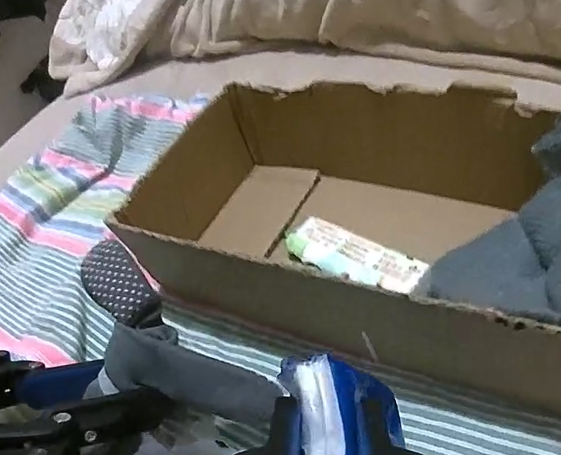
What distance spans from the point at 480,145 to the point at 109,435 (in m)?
0.22

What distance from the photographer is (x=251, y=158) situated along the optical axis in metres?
0.33

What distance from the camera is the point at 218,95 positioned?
0.30 m

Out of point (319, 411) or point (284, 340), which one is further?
point (284, 340)

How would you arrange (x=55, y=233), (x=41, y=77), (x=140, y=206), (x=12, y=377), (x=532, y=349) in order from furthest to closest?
(x=41, y=77) > (x=55, y=233) > (x=140, y=206) > (x=12, y=377) > (x=532, y=349)

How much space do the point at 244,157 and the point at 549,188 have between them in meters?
0.20

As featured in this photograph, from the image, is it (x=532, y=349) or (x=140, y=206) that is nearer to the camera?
(x=532, y=349)

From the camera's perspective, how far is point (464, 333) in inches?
6.02

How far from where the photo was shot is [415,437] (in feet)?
0.59

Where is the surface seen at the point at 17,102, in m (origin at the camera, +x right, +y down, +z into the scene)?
(-1.021, -0.507, 1.652)

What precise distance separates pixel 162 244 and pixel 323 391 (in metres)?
0.13

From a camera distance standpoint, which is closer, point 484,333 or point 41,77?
point 484,333

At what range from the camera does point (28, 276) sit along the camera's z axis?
37.1 centimetres

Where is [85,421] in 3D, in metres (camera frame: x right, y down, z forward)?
(-0.076, 0.072, 0.165)

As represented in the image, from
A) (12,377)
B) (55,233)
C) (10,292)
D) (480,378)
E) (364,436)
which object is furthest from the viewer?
(55,233)

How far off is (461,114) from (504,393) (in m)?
0.14

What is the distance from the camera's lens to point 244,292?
0.22 m

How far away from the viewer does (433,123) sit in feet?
0.80

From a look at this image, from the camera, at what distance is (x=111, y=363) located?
0.20m

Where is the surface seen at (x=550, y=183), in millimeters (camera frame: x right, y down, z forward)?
(123, -23, 199)

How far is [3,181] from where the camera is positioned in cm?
58.7

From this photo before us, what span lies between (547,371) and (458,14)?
37.2 cm

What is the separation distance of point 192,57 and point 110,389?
54.4cm
